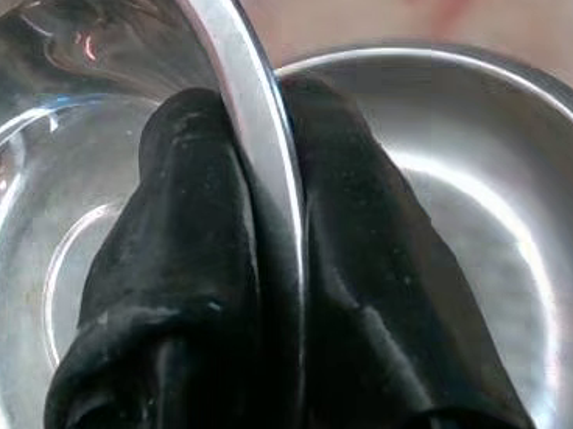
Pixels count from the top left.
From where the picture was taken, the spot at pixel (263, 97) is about 70 mm away.
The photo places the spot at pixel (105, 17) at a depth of 122 mm.
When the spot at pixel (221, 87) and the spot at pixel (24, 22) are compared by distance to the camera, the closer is the spot at pixel (221, 87).
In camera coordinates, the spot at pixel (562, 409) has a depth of 139 mm.
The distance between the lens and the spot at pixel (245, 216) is 62 mm.
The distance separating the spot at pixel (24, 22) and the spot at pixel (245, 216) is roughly 98 mm.
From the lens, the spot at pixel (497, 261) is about 165 mm away.
